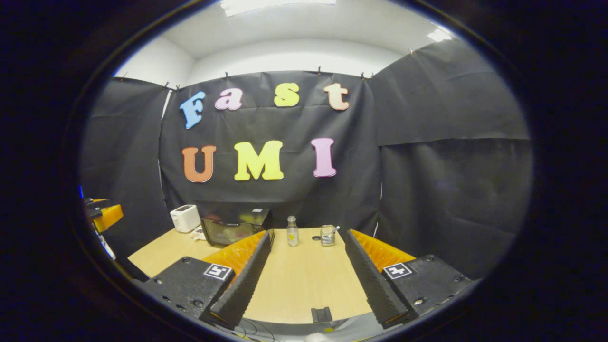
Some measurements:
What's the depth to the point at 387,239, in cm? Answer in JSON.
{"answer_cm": 92.1}
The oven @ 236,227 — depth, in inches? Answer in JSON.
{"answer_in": 24.3}
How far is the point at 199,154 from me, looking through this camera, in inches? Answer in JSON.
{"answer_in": 37.3}
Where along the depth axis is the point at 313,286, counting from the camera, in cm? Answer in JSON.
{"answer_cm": 40.8}
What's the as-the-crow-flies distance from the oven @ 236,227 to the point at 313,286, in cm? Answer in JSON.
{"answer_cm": 44.3}
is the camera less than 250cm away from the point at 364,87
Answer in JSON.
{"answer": true}
